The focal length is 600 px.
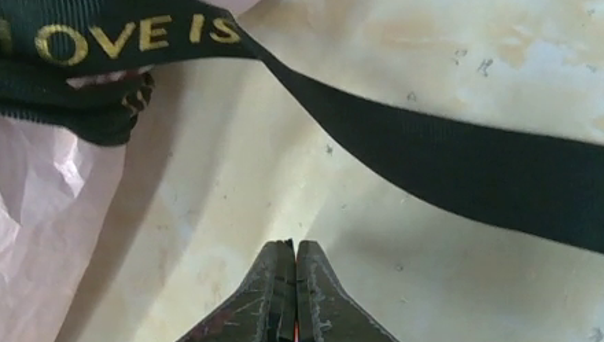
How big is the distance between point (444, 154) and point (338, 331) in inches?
2.81

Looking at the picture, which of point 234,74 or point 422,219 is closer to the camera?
point 422,219

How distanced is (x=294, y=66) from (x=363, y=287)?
63mm

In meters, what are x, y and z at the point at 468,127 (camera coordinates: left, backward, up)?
(-0.041, -0.144, 0.011)

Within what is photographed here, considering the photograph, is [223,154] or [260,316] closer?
[260,316]

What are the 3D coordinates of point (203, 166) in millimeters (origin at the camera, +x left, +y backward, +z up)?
(29, -177, 1)

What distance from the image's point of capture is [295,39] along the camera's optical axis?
16.3cm

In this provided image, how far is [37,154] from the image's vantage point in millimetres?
139

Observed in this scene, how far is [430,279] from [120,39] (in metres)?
0.09

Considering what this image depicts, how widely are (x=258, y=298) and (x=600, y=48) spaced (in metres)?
0.09

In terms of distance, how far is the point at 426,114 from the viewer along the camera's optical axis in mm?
148

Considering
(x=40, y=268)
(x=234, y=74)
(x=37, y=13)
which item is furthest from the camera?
(x=234, y=74)

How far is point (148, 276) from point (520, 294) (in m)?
0.11

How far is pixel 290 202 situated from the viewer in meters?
0.17

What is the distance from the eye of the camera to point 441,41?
0.15 m

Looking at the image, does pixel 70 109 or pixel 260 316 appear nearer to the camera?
pixel 260 316

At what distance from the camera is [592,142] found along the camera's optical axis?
133mm

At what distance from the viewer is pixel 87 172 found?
0.474ft

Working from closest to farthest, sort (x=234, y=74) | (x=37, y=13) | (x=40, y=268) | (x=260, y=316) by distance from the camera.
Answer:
(x=260, y=316) < (x=37, y=13) < (x=40, y=268) < (x=234, y=74)

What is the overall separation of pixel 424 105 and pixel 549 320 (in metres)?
0.06

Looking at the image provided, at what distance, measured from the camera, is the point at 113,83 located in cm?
13.8

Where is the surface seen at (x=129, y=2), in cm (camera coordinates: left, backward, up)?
(3.5, -12.2, 3.5)

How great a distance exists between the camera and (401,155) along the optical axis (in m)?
0.15
